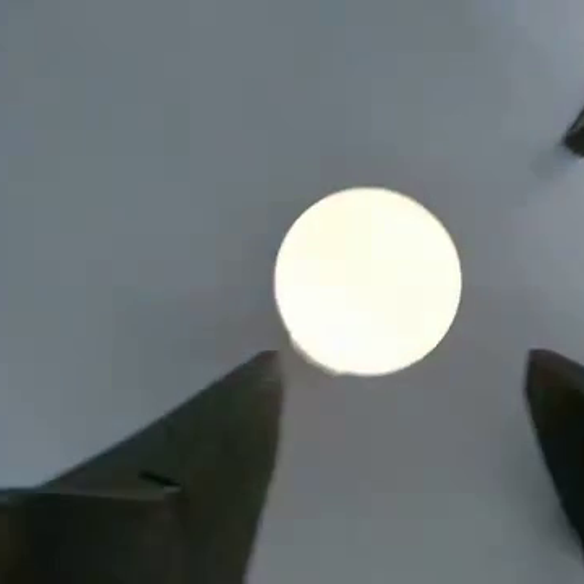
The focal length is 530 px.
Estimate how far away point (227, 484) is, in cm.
7.4
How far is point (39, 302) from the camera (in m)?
0.181
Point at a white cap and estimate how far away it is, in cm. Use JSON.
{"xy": [370, 279], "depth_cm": 12.8}
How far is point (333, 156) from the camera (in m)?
0.192
